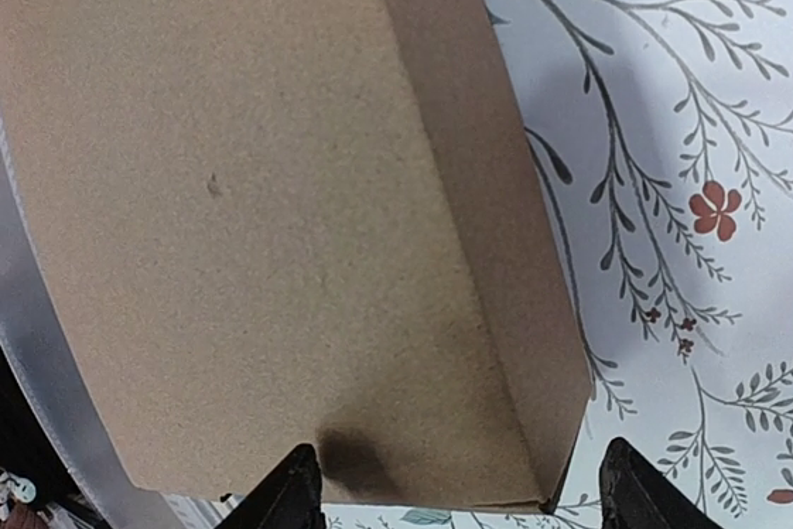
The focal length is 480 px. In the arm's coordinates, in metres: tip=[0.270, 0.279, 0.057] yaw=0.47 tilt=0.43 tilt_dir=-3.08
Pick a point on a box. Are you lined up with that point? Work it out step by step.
Box: at (284, 204)
Going straight down, the gripper lands at: (460, 468)
Offset right in the image ≈ -0.026 m
Offset up in the image ≈ 0.058 m
Image right, in the arm's axes = (cos(yaw), sin(yaw)) = (cos(0.47), sin(0.47)) = (0.892, 0.453)
Image up, in the arm's axes = (-sin(yaw), cos(yaw)) = (-0.453, 0.892)
Move = offset right × image right + offset up × image up = -0.026 × (0.892, 0.453) + 0.058 × (-0.453, 0.892) = (-0.049, 0.040) m
Target = tip + move = (0.270, 0.279) + (-0.049, 0.040) = (0.221, 0.319) m
Length of the move = √((-0.049)² + 0.040²) = 0.063 m
Lined up (within 0.02 m)? 0.063 ≥ 0.02, so no
